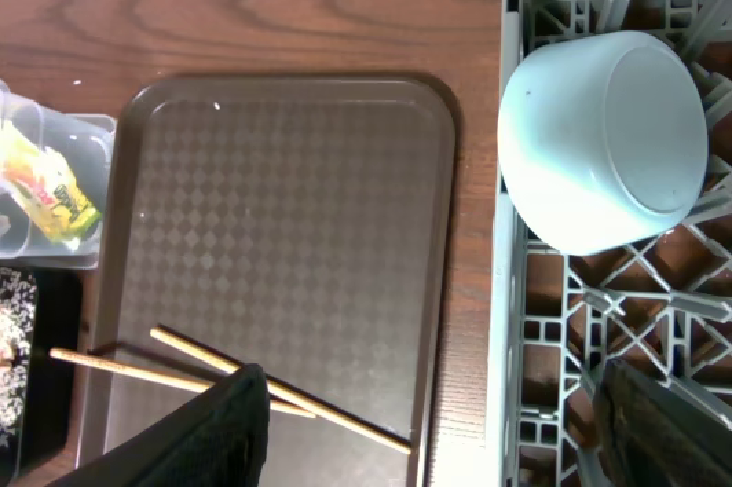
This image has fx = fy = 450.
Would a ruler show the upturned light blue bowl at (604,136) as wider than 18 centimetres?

No.

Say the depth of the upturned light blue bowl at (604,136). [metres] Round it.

Roughly 0.20 metres.

